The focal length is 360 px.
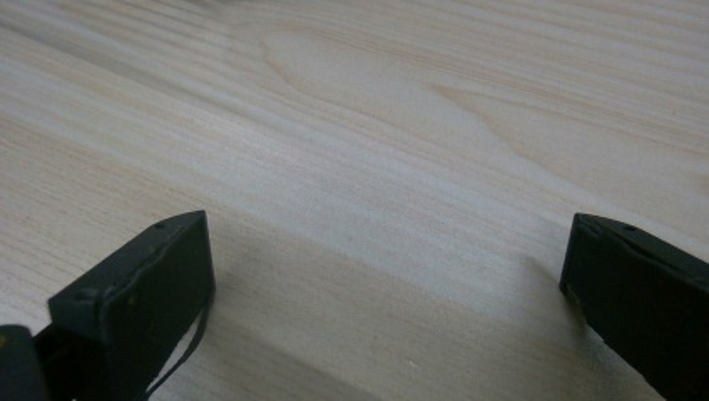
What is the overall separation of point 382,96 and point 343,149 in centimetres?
2.6

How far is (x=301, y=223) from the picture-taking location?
10.6cm

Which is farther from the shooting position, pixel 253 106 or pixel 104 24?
pixel 104 24

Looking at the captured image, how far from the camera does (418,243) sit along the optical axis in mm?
103

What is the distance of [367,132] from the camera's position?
0.121 metres

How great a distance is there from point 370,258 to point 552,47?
4.38 inches

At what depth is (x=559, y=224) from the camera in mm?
106

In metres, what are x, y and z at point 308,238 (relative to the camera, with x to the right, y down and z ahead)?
(-0.013, 0.011, 0.104)

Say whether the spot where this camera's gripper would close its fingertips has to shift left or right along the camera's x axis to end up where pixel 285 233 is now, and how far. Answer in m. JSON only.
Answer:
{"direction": "left", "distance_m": 0.029}

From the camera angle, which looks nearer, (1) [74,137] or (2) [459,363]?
(2) [459,363]

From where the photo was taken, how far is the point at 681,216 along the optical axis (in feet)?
0.352

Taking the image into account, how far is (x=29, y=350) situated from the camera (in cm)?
4.6

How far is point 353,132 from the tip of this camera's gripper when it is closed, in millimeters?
31

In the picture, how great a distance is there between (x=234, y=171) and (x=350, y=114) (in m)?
0.043

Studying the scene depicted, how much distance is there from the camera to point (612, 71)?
0.134m

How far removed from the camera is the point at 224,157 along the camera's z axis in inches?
4.60

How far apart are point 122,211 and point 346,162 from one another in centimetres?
6.9

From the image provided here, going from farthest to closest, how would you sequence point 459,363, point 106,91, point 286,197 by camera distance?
point 106,91 > point 286,197 > point 459,363

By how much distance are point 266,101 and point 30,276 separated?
85mm

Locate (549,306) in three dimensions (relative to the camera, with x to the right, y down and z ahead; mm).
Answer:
(51, 28, 95)

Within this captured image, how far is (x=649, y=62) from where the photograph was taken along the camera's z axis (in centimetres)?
13.6

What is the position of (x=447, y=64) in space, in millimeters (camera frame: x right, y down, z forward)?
(35, -51, 136)

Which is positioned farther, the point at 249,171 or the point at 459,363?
the point at 249,171

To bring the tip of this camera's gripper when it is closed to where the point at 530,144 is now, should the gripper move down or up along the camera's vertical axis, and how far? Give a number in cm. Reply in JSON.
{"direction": "up", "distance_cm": 2.5}

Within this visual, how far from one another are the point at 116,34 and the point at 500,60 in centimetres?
15.1

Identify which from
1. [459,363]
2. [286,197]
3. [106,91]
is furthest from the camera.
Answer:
[106,91]

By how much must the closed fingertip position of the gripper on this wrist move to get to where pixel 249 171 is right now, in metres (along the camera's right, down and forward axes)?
(-0.041, -0.016, 0.002)
